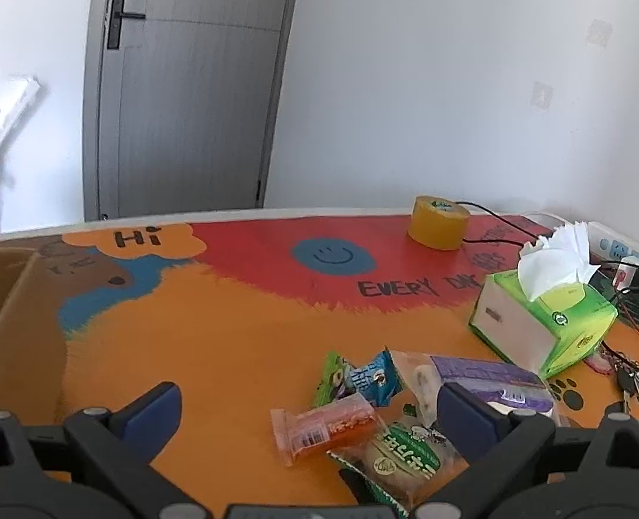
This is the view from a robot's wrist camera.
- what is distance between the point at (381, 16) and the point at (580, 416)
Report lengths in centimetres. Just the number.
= 130.8
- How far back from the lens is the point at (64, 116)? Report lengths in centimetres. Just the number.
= 150.6
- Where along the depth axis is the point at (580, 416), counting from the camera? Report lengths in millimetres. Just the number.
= 314
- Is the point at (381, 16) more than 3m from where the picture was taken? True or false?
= False.
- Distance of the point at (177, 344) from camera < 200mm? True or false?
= False.
